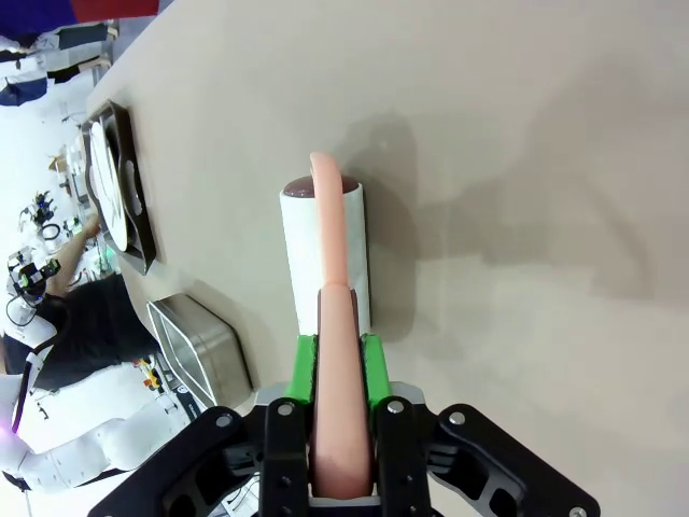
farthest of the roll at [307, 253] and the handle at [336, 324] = The roll.
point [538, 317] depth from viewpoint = 17 cm.
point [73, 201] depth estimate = 348 cm.
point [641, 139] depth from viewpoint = 11 cm.
